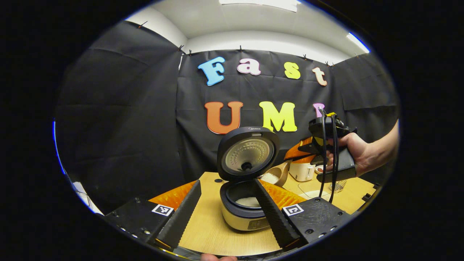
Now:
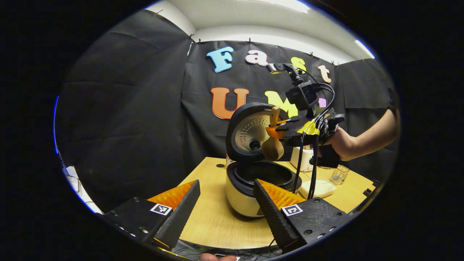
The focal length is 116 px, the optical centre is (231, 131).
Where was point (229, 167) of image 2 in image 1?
[222, 187]
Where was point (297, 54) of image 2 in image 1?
[290, 59]
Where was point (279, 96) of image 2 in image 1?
[274, 105]
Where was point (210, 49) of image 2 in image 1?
[201, 60]
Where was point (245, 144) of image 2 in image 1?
[236, 166]
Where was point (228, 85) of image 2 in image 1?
[221, 99]
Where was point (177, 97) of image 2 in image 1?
[172, 114]
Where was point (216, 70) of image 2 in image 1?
[208, 83]
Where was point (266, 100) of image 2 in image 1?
[261, 111]
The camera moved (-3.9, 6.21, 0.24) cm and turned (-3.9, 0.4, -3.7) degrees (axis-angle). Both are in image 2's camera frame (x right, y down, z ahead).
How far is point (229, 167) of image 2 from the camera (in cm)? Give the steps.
In image 1: (222, 187)
Lens distortion: too large to triangulate
Estimated depth ≈ 36.5 cm
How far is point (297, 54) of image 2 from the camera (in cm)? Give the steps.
In image 1: (290, 59)
Lens distortion: too large to triangulate
Estimated depth ≈ 79.3 cm
